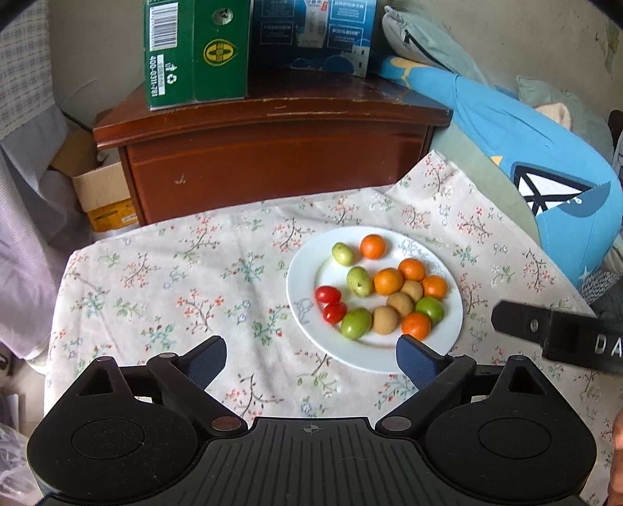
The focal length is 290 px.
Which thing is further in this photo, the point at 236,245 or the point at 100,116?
the point at 100,116

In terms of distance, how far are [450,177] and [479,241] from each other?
0.11 metres

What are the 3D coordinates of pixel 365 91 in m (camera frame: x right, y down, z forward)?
(0.078, -0.263, 0.367)

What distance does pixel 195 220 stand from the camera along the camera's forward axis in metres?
0.38

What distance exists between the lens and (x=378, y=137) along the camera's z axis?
387 millimetres

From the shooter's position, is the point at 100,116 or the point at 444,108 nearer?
the point at 444,108

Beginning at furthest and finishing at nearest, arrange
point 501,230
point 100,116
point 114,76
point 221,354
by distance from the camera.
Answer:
point 100,116 > point 114,76 > point 501,230 > point 221,354

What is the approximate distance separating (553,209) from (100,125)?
54.1cm

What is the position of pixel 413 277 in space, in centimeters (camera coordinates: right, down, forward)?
(11.6, 1.0, 32.2)

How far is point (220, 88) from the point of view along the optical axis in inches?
10.27

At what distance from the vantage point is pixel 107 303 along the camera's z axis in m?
0.28

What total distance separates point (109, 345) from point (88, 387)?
0.782 feet

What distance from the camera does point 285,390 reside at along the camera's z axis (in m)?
0.25

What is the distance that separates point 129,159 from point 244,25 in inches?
8.26

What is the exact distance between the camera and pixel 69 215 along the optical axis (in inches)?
15.31

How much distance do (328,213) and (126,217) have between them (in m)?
0.39

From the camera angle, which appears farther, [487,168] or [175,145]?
[487,168]

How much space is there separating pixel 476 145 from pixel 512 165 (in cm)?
7.3

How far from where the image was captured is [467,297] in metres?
0.34

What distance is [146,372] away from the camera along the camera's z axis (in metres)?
0.08

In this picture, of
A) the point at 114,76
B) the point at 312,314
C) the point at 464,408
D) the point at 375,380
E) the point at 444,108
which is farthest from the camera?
the point at 114,76

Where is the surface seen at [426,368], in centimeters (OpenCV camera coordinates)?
(4.4, 3.9, 10.3)

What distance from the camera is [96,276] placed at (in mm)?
304
